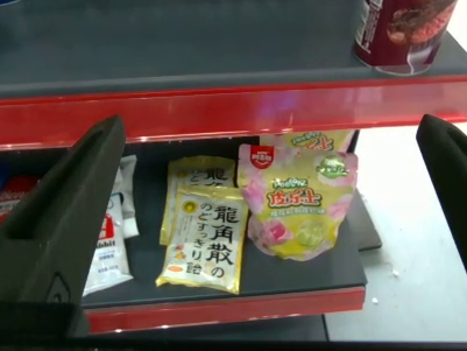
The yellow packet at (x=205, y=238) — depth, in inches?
It's 26.3 inches away.
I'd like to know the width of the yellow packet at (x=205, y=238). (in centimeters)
12.3 centimeters wide.
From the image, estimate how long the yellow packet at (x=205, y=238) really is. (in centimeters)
Approximately 18.2 centimeters.
